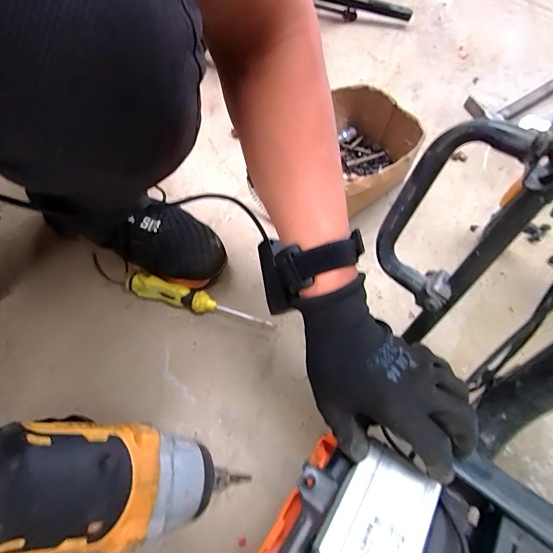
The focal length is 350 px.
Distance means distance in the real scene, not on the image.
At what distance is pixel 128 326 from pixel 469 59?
32.85 inches

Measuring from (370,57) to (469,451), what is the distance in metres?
0.758

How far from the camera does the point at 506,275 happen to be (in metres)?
0.526

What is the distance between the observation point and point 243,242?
528mm

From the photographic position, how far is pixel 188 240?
45.4cm

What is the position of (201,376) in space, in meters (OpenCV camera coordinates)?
(-0.094, 0.127, 0.445)

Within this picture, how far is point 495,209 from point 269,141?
46.4cm

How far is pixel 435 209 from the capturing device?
574mm

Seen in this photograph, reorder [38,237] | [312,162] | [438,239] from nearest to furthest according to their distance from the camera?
[312,162] < [38,237] < [438,239]

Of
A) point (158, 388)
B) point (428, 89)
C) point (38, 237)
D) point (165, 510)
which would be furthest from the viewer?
point (428, 89)

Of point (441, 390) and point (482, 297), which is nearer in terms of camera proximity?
point (441, 390)

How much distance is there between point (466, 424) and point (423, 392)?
4.0cm

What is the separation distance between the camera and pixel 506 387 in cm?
30.9

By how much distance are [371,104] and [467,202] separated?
22.5cm

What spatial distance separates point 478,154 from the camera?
61.7 cm

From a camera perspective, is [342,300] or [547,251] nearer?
[342,300]

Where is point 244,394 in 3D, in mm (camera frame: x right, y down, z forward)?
(-41, 148, 441)

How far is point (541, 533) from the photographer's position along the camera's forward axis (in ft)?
0.922

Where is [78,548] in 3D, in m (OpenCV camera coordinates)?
(-0.095, 0.130, 0.169)

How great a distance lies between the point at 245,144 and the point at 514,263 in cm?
46.8

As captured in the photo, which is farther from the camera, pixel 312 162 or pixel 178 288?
pixel 178 288

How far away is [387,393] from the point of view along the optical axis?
9.99 inches

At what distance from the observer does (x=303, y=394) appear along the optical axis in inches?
17.33
